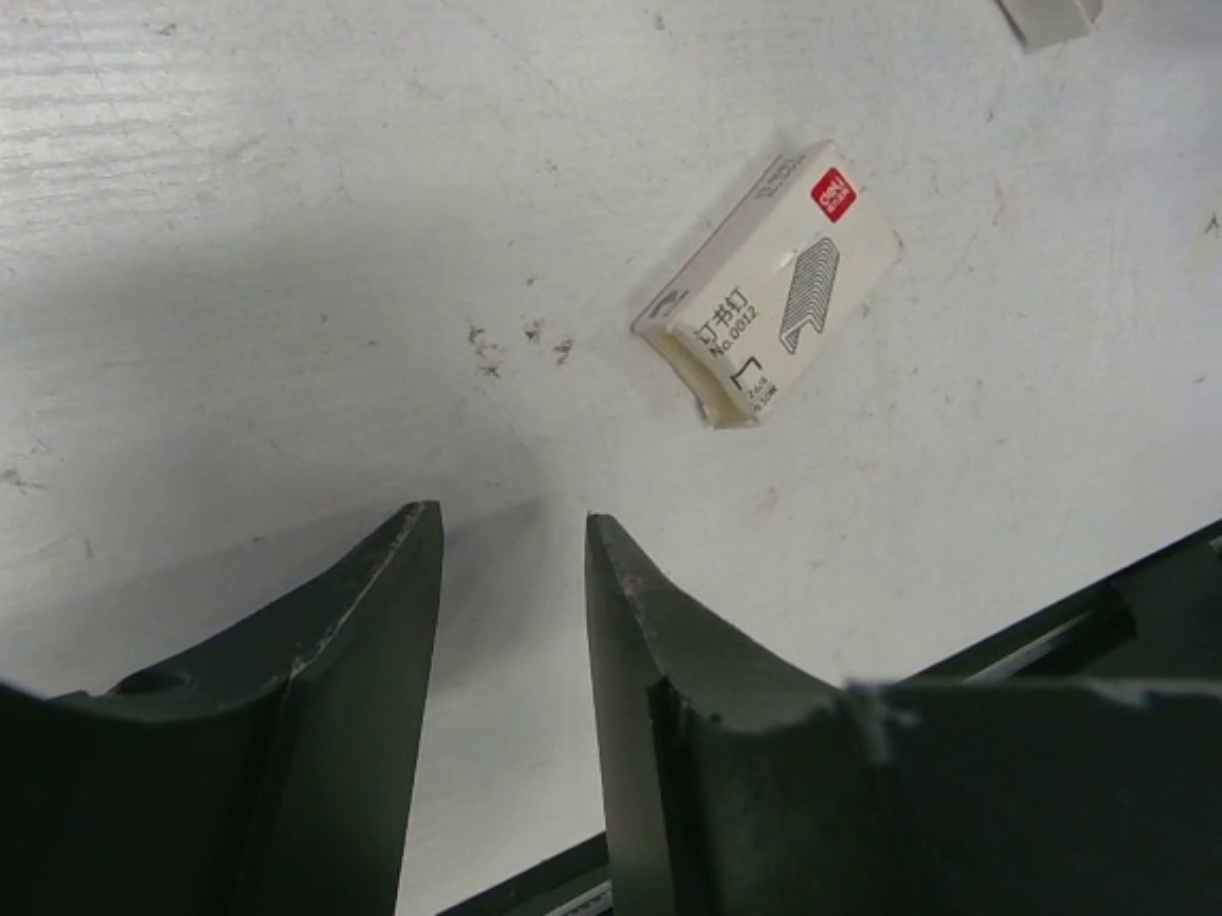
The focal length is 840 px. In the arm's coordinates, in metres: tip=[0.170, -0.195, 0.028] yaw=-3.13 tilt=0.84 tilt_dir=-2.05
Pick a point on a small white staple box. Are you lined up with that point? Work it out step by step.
Small white staple box: pixel (804, 247)
Spot straight below the gripper: (476, 509)
Error right in the image: about 0.063 m
Error up in the image: about 0.050 m
Image right, in the arm's axes = (cos(yaw), sin(yaw)) = (cos(-3.13), sin(-3.13)) = (-1.000, -0.012)
Image up, in the arm's axes = (-sin(yaw), cos(yaw)) = (0.012, -1.000)
Move = error right * image right + error up * image up = 0.063 * (-1.000, -0.012) + 0.050 * (0.012, -1.000) = (-0.062, -0.051) m
New position = tip + move = (0.170, -0.195) + (-0.062, -0.051) = (0.108, -0.246) m
Length of the move = sqrt((-0.062)^2 + (-0.051)^2) = 0.080 m
Lined up (within 0.02 m)? 0.080 >= 0.02, so no
